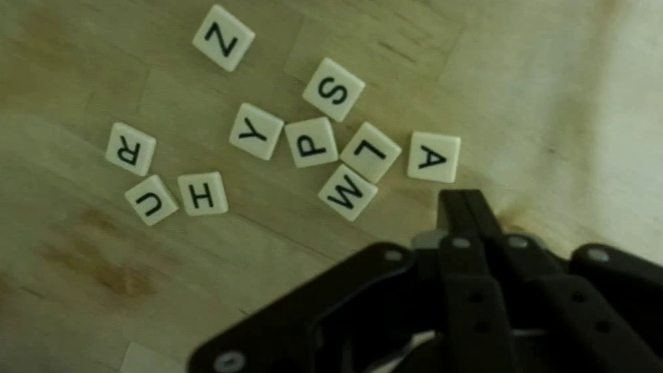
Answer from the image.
If I poke the right side of the block at pixel x=433, y=156, as seen in the image, does it move closer to the loose blocks at pixel x=310, y=142? Answer: yes
Cutting a strip off one side of this photo to lose the block at pixel x=433, y=156 but keep the loose blocks at pixel x=310, y=142, which side should I cut, right or left? Answer: right
